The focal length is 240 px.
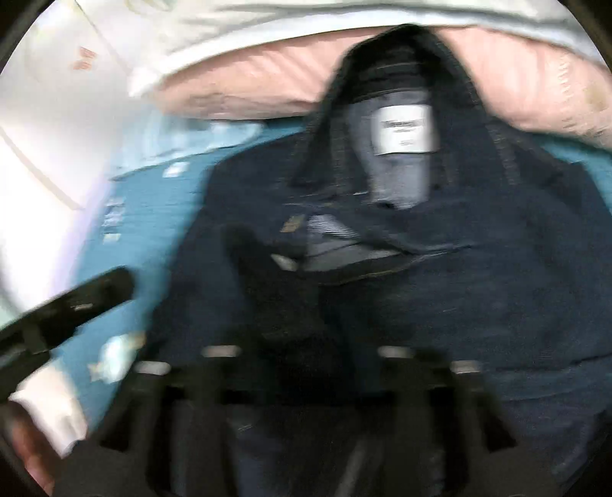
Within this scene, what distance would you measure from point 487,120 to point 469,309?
0.515 feet

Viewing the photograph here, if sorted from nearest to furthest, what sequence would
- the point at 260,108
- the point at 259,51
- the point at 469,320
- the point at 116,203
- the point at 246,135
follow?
1. the point at 469,320
2. the point at 259,51
3. the point at 260,108
4. the point at 246,135
5. the point at 116,203

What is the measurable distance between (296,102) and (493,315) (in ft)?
0.936

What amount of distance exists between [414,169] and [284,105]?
17.0cm

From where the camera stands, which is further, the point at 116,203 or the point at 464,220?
the point at 116,203

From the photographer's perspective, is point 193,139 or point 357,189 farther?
point 193,139

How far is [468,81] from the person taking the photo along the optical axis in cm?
12.5

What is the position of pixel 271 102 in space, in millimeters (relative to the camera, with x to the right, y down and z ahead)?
(-43, -183, 249)

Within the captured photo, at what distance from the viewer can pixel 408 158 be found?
0.197 m

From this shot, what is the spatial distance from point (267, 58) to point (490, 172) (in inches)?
10.18

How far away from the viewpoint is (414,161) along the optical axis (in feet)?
0.635

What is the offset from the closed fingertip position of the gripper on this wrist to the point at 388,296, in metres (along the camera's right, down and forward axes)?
(0.059, -0.003, 0.032)

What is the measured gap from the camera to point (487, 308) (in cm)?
12.4

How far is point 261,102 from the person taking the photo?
0.253 metres

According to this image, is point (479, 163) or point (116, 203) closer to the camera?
point (479, 163)

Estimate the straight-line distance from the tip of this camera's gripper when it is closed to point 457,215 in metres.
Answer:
0.141

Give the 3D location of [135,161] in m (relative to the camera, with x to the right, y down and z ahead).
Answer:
(-0.480, -0.254, 0.508)

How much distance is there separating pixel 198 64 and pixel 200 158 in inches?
8.15

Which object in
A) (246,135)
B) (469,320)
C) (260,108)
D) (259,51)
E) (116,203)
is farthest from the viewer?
(116,203)

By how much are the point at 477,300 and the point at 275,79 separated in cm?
29.6

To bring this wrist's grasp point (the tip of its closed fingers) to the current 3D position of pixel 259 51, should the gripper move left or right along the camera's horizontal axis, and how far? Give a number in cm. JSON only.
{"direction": "left", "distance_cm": 5.3}

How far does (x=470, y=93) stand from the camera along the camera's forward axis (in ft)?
0.430

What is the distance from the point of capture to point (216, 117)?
294mm

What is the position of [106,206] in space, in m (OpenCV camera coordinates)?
(-0.561, -0.125, 0.483)

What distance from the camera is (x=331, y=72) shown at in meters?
0.197

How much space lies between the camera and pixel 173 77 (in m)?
0.234
